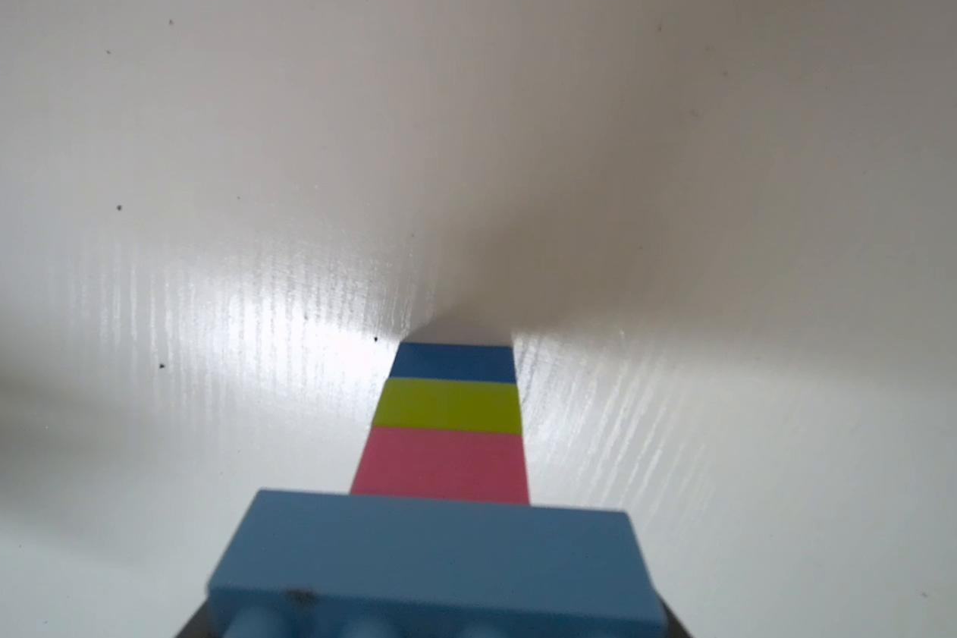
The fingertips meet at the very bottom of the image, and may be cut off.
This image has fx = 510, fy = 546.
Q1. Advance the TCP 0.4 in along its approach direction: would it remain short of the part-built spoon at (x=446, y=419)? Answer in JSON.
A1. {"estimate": true}

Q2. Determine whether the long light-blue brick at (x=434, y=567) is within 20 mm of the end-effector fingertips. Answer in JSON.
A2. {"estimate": false}

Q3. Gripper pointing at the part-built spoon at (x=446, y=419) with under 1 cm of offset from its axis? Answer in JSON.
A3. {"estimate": false}

